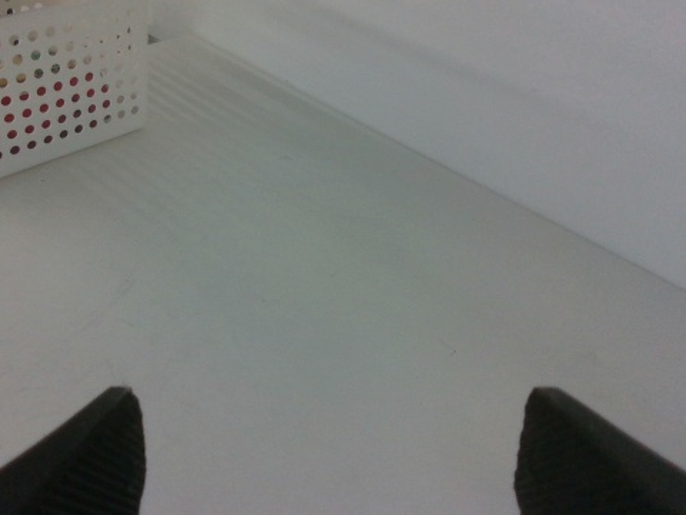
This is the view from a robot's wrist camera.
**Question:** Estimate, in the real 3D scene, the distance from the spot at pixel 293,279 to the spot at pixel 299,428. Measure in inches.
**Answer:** 5.4 inches

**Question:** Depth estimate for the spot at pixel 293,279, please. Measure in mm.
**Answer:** 524 millimeters

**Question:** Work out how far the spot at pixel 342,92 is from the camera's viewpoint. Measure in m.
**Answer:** 0.736 meters

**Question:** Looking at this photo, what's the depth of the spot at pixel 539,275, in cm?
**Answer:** 57.2 centimeters

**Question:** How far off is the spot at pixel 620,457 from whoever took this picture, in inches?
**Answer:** 3.6 inches

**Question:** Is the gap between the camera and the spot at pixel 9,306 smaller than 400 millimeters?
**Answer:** no

